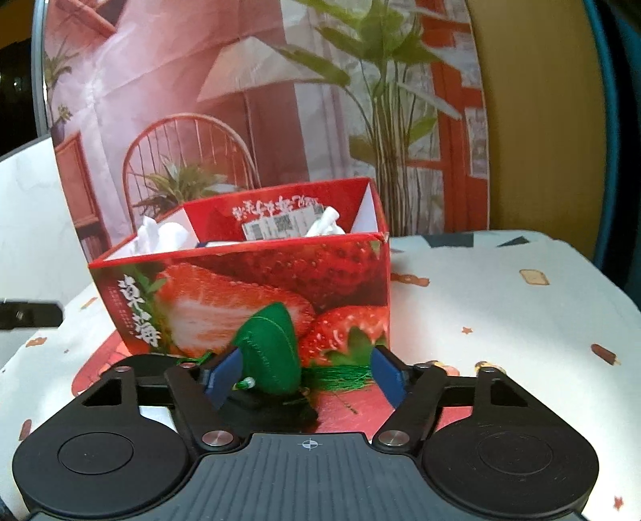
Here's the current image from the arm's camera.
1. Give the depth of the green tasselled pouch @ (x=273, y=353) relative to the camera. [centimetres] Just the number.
21.7
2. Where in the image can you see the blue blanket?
Not found
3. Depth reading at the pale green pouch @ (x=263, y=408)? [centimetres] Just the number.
Not in the image
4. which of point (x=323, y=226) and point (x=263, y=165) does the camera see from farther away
point (x=263, y=165)
